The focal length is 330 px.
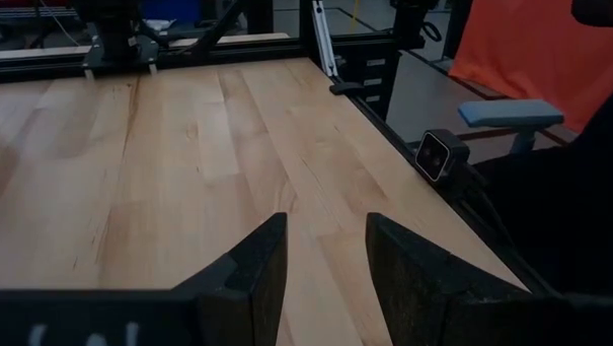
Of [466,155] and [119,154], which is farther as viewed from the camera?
[119,154]

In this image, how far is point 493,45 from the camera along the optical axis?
8.655 feet

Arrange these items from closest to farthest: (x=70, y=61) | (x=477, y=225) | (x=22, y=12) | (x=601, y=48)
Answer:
(x=477, y=225), (x=70, y=61), (x=601, y=48), (x=22, y=12)

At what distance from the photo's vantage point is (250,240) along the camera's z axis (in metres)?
0.082

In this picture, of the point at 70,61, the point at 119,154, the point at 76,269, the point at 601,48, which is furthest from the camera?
the point at 601,48

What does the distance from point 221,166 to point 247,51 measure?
0.370 metres

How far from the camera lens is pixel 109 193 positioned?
344 millimetres

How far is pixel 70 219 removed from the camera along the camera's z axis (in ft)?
1.022

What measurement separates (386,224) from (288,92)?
1.600ft

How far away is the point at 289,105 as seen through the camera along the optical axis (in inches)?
20.52

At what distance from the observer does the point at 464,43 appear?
2.888 m

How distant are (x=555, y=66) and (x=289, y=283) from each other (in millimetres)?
2729

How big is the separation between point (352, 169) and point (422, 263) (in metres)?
0.324

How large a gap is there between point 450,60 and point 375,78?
2.925 m

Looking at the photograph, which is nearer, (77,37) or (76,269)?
(76,269)

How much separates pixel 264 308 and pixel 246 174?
315 millimetres

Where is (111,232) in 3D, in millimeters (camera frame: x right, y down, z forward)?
(-181, 56, 301)

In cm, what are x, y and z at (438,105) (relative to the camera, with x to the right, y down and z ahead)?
(102.8, -53.0, 257.0)

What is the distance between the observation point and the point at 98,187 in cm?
35.0

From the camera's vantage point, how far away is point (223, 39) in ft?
2.406

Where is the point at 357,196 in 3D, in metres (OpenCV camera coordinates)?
(0.054, 0.025, 0.354)

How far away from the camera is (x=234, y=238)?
0.989 feet

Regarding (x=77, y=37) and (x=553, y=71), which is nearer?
(x=553, y=71)
